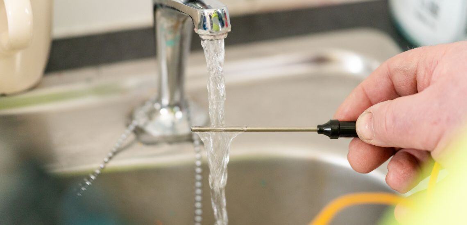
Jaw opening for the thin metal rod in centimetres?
0.4
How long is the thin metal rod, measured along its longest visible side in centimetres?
9.6
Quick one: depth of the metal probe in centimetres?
54.7
